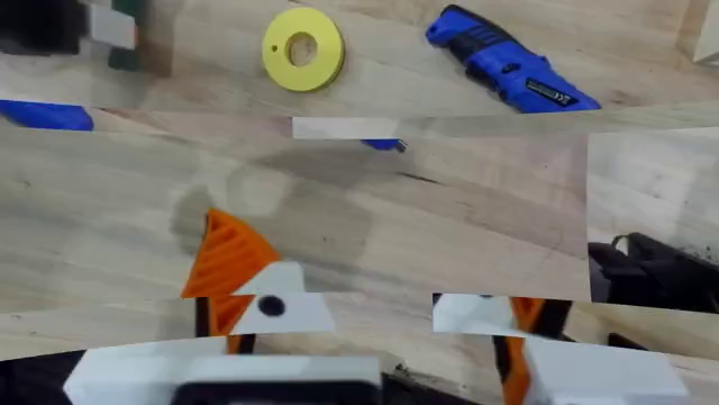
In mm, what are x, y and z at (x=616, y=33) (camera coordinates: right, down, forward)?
(251, -162, 408)

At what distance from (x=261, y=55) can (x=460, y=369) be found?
1.368ft

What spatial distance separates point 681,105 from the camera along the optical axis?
403 mm

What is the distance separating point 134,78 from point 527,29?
45.1 centimetres

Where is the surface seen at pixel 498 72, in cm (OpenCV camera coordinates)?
(12.9, -11.9, 39.5)

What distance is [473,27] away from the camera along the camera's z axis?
1.329ft

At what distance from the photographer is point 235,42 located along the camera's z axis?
1.545 ft

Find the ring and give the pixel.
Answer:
(303,48)

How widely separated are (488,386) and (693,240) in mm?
255

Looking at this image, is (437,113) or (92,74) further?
(92,74)

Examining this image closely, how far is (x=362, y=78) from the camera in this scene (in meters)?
0.451

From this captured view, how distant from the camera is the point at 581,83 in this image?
41.7 centimetres

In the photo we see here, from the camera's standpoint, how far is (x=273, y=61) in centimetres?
45.0

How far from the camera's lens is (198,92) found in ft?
1.582

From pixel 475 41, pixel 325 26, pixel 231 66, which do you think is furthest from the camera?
pixel 231 66

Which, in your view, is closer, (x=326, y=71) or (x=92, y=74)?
(x=326, y=71)

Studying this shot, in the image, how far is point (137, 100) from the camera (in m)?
0.495

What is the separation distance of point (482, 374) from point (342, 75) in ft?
1.190
